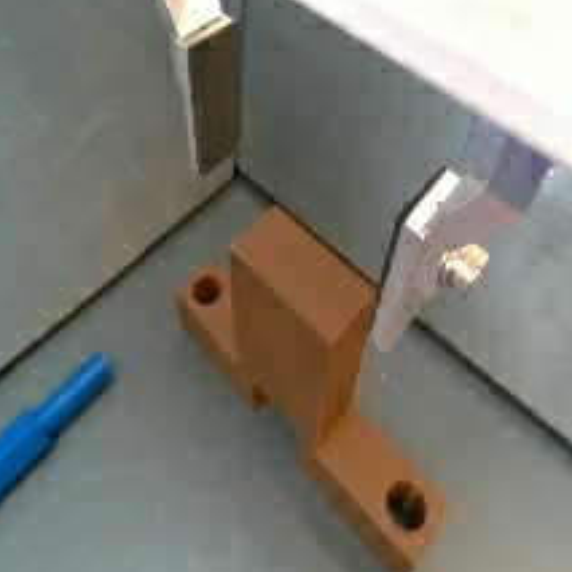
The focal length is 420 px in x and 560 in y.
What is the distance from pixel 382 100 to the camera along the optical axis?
309 millimetres

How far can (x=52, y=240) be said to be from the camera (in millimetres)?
282

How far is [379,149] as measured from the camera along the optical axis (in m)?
0.311

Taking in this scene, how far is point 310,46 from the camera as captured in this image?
1.106ft

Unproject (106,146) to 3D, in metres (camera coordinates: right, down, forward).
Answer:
(-0.132, -0.077, 0.304)

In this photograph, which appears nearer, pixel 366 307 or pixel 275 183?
pixel 366 307

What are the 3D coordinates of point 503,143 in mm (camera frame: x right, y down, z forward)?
(45, -22, 89)

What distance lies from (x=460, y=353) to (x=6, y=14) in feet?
1.125

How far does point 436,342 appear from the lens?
29.1cm

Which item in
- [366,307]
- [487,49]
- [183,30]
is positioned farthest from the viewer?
[366,307]

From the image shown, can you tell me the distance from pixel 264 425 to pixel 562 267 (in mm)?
191

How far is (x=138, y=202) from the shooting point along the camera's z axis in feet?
1.043

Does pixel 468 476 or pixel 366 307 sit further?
pixel 468 476

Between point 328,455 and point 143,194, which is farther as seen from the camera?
point 143,194

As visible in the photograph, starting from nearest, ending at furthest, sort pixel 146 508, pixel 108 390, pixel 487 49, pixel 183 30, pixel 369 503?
pixel 487 49 < pixel 183 30 < pixel 369 503 < pixel 146 508 < pixel 108 390

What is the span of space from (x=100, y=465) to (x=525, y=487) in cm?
24.6

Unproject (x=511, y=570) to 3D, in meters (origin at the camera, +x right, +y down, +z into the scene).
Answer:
(0.117, 0.111, 0.218)

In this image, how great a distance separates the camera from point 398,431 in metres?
0.257

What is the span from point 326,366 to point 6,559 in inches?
7.43

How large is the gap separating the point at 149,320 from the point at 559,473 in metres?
0.268

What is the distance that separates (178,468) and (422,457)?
0.144 meters

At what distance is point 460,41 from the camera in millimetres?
67

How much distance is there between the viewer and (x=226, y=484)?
0.774 ft
